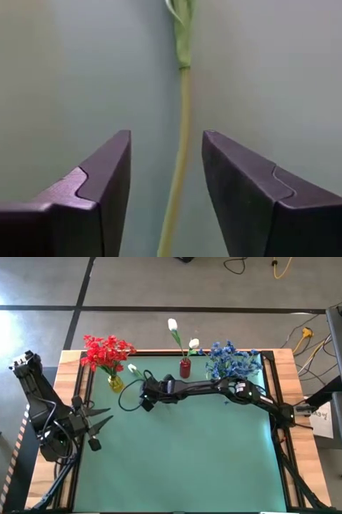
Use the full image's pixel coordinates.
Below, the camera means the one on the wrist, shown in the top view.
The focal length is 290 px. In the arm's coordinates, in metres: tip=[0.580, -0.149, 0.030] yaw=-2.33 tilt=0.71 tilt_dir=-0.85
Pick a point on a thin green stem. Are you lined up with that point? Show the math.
Thin green stem: at (185, 116)
Going straight down, the gripper lands at: (165, 154)
Gap right in the picture ~ 0.010 m
Gap up in the picture ~ 0.018 m
Picture right, in the arm's axes = (cos(yaw), sin(yaw)) = (cos(-2.33), sin(-2.33)) = (-0.688, -0.725)
Picture up, in the arm's axes = (-sin(yaw), cos(yaw)) = (0.725, -0.688)
Move = gap right * picture right + gap up * picture up = 0.010 * (-0.688, -0.725) + 0.018 * (0.725, -0.688) = (0.006, -0.020) m
Goal = tip + move = (0.580, -0.149) + (0.006, -0.020) = (0.586, -0.169) m
Length of the move = sqrt(0.006**2 + (-0.020)**2) = 0.021 m
Lined up (within 0.02 m)? 0.021 >= 0.02, so no
